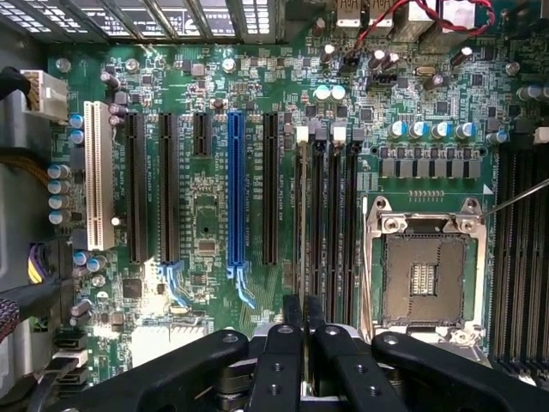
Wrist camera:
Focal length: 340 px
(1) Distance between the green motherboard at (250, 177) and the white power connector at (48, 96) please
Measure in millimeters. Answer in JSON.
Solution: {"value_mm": 118}
